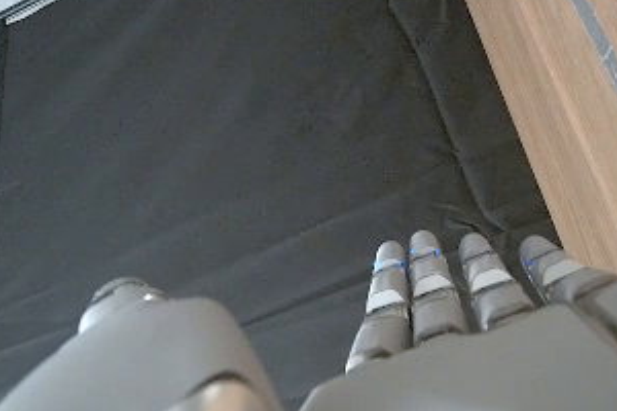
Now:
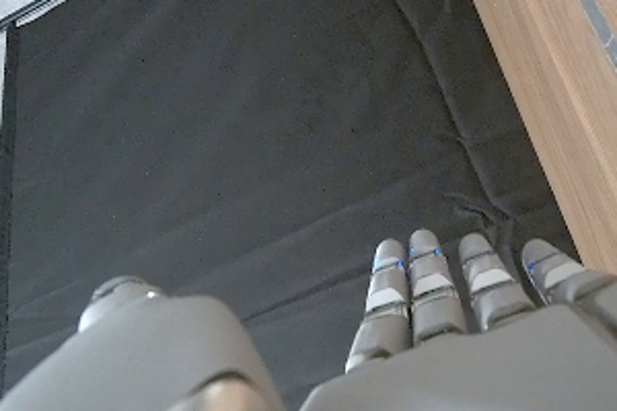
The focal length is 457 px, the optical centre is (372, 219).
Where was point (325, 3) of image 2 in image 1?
[320, 9]
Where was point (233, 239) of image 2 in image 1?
[219, 247]
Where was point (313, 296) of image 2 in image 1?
[300, 308]
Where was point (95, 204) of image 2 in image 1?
[79, 207]
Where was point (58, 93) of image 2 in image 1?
[46, 93]
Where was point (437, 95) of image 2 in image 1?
[431, 105]
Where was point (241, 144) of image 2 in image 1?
[231, 150]
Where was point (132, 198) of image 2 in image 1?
[117, 202]
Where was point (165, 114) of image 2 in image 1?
[154, 117]
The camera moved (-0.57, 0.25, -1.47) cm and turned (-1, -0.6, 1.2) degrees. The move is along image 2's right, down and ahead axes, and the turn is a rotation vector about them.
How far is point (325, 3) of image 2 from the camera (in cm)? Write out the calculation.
Match in image 1: (320, 9)
Lens distortion: small, but non-square pixels can throw off triangulation
Depth ≈ 75.0 cm
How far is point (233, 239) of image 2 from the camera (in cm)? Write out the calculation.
Match in image 1: (219, 247)
Lens distortion: small
With the camera's turn undone = (219, 247) rotated by (1, 0.6, -1.2) degrees = (225, 242)
Parallax in x = 225 − 233 = -8 px, too small to triangulate
Depth ≈ 65.5 cm
